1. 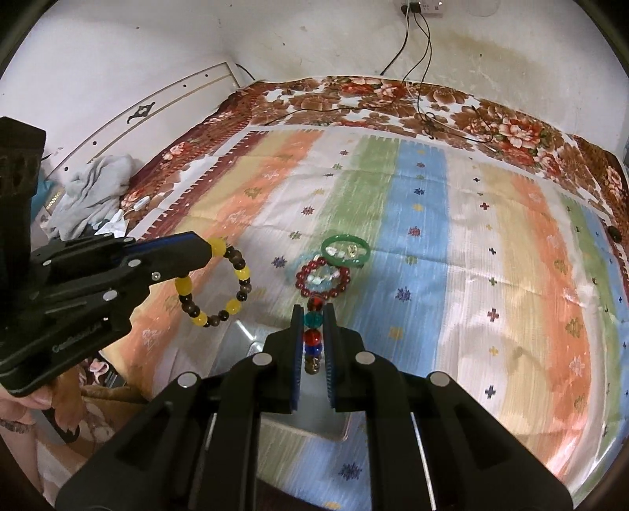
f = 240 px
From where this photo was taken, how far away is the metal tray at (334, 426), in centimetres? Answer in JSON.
{"result_cm": 21.3}

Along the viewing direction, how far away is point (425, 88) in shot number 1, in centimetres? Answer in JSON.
{"result_cm": 71.7}

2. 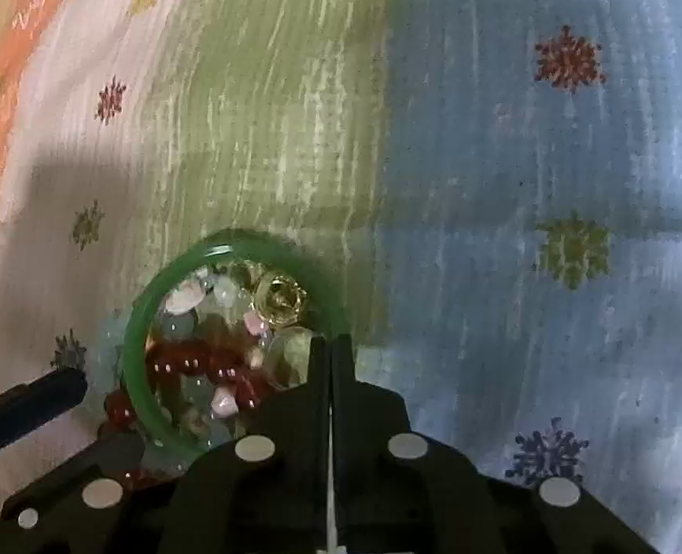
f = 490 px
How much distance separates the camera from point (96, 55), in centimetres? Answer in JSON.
{"result_cm": 20.6}

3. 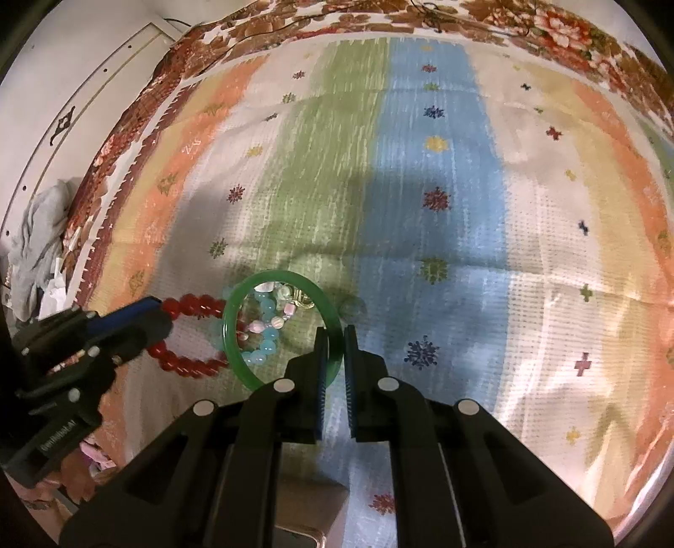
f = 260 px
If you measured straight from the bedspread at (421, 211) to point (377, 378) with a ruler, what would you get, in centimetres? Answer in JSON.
{"result_cm": 14.5}

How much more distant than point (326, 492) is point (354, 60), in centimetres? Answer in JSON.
{"result_cm": 14.7}

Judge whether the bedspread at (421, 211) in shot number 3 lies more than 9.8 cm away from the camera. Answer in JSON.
{"result": true}

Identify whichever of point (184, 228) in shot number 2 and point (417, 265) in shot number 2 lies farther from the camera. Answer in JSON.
{"result": "point (184, 228) in shot number 2"}

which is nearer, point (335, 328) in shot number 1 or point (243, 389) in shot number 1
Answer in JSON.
{"result": "point (243, 389) in shot number 1"}

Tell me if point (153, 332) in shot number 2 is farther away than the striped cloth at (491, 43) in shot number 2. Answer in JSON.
{"result": true}

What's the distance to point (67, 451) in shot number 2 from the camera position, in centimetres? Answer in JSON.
{"result_cm": 18.0}

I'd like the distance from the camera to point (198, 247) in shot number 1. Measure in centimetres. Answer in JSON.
{"result_cm": 12.9}

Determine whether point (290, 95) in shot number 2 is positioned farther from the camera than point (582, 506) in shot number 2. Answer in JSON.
{"result": true}

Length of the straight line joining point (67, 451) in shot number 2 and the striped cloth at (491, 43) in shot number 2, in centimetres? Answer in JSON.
{"result_cm": 23.2}

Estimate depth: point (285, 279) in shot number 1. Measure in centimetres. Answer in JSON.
{"result_cm": 34.8}

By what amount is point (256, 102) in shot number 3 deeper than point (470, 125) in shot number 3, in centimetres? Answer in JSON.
{"result_cm": 9.3}

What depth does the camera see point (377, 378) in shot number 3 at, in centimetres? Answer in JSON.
{"result_cm": 8.5}

